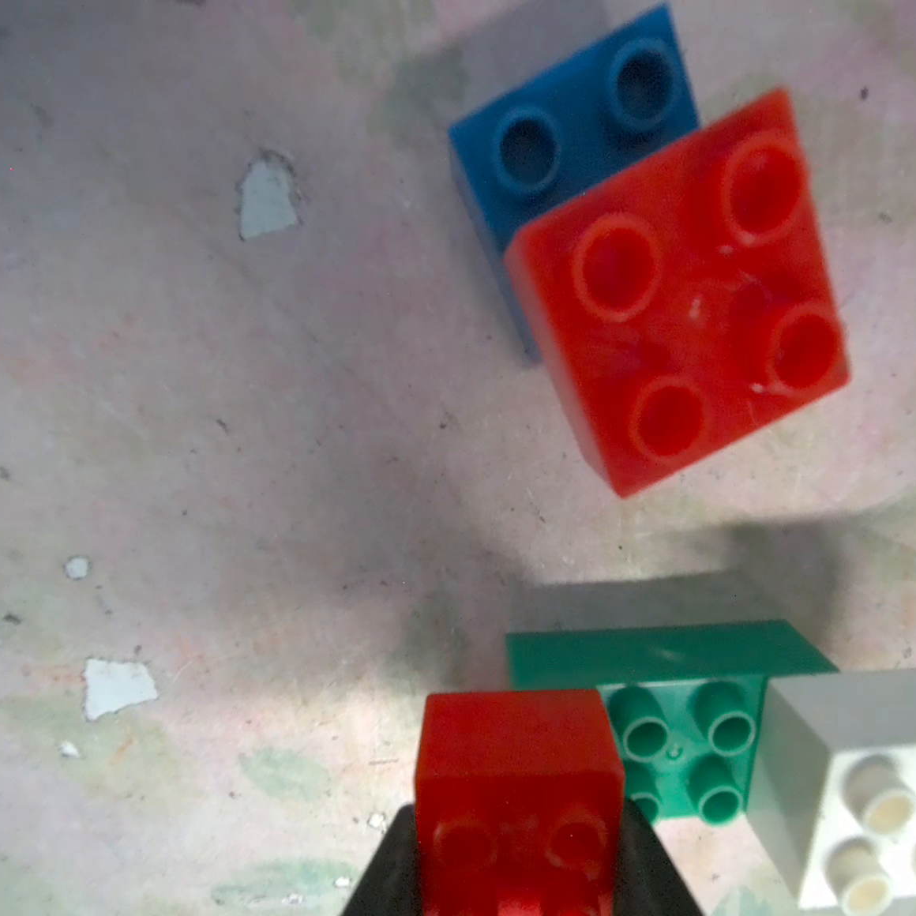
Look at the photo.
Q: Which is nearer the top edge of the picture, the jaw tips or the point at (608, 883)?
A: The jaw tips
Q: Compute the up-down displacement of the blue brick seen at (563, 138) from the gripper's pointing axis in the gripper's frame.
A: Up by 9.6 cm
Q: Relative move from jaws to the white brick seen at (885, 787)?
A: Right by 5.4 cm, up by 1.9 cm, back by 1.1 cm
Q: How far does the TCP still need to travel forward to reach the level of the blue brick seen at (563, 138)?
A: ~1.6 cm
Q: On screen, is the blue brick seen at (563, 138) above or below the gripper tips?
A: Above
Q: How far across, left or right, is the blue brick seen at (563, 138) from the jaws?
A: Right by 0.6 cm
